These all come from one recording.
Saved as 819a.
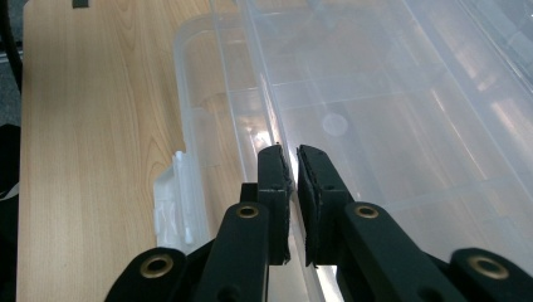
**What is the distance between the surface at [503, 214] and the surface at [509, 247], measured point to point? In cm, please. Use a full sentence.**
Taking depth into account, the surface at [503, 214] and the surface at [509, 247] are 2.9 centimetres apart.

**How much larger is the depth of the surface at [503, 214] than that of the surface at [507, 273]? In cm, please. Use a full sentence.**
Measured from the camera, the surface at [503, 214] sits behind the surface at [507, 273] by 19.0 centimetres.

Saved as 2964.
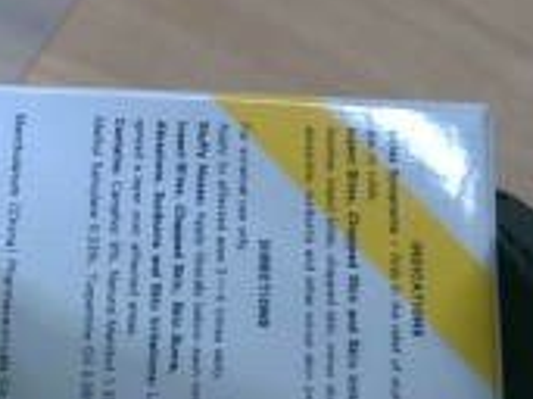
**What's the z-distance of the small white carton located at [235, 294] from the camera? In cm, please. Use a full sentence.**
From where the picture was taken, the small white carton located at [235, 294] is about 7.5 centimetres away.

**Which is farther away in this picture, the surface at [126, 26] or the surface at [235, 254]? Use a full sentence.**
Out of the surface at [126, 26] and the surface at [235, 254], the one further from the camera is the surface at [126, 26].

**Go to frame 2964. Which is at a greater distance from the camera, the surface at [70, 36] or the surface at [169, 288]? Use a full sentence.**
Between the surface at [70, 36] and the surface at [169, 288], the greater distance from the camera belongs to the surface at [70, 36].

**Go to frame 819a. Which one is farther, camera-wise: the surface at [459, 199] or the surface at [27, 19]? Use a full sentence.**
Between the surface at [459, 199] and the surface at [27, 19], the one lying at greater depth is the surface at [27, 19].

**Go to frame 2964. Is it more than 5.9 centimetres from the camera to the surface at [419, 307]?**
Yes.

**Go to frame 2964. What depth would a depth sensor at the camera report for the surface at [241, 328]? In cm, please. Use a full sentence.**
The camera sees the surface at [241, 328] at a depth of 7.4 centimetres.

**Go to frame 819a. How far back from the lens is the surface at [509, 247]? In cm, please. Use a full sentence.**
Along the camera's viewing axis, the surface at [509, 247] is 22.9 centimetres out.

